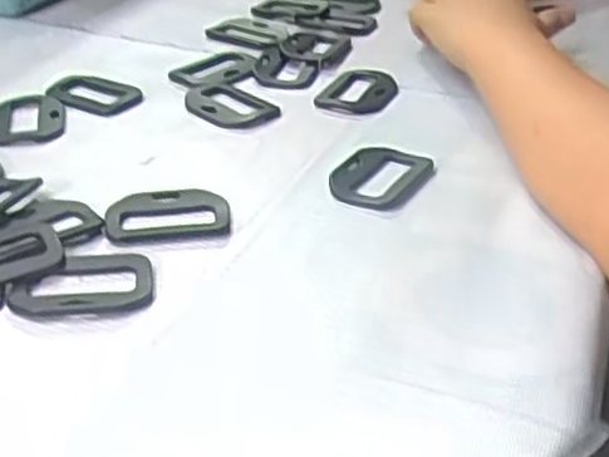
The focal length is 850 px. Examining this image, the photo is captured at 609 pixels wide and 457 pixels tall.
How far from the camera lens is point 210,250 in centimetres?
40.0

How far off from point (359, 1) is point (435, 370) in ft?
1.458

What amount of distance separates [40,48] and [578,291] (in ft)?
1.371

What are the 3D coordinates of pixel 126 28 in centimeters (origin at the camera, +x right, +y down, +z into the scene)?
(-13.8, -15.5, 65.3)

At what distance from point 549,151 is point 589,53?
24.8 cm

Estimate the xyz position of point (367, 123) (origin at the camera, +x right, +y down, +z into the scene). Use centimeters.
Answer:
(3.8, -6.4, 51.8)

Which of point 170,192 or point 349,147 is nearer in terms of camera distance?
point 170,192

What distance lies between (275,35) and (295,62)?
5.7cm

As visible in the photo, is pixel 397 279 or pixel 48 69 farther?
pixel 48 69

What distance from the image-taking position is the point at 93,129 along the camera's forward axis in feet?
1.650

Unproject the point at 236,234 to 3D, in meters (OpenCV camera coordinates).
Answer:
(-0.033, 0.003, 0.413)

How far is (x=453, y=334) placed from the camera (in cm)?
34.8

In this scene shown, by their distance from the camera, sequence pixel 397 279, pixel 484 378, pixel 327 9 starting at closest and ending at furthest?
pixel 484 378
pixel 397 279
pixel 327 9

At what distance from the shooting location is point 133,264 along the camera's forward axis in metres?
0.382

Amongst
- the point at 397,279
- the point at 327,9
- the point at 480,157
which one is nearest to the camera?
the point at 397,279

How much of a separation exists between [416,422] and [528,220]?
0.144 meters

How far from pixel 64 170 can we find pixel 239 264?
13.4 centimetres

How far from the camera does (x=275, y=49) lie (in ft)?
1.981

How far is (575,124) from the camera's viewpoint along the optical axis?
0.409m

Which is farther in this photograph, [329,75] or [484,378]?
[329,75]

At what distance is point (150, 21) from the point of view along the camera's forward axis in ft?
2.160

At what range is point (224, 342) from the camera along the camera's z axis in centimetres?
34.6

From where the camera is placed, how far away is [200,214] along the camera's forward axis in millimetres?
419
